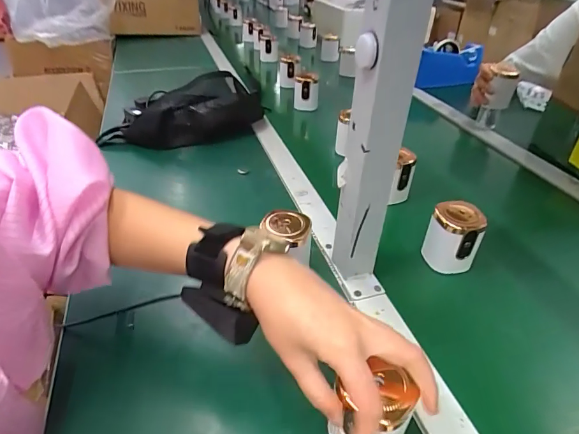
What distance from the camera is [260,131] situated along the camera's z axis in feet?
2.608

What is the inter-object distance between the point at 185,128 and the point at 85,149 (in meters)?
0.418

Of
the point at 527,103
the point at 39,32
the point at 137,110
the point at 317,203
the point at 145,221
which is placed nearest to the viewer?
the point at 145,221

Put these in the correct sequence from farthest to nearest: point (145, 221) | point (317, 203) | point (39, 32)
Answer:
point (39, 32) → point (317, 203) → point (145, 221)

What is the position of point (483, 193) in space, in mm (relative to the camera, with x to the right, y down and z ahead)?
(450, -55, 890)

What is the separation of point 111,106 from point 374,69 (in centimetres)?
119.0

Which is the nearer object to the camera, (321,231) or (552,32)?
(321,231)

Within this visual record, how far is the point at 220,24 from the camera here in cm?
186.5

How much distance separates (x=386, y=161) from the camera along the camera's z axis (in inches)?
14.41

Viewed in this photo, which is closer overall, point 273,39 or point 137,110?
point 137,110

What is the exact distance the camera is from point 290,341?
25.8 cm

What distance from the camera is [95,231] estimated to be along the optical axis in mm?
311

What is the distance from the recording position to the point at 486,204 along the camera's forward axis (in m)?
0.882

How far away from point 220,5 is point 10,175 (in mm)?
1776

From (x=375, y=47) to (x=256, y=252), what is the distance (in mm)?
181

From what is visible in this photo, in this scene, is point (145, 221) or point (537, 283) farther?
point (537, 283)

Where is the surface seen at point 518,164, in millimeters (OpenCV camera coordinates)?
(479, -109, 806)

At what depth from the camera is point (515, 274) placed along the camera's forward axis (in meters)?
0.464

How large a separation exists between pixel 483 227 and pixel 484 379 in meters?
0.187

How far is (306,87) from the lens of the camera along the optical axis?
899 millimetres

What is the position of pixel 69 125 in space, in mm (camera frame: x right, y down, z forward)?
(-185, -77, 322)

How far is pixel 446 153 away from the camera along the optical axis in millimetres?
1199

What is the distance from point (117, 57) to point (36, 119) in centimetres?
107.7
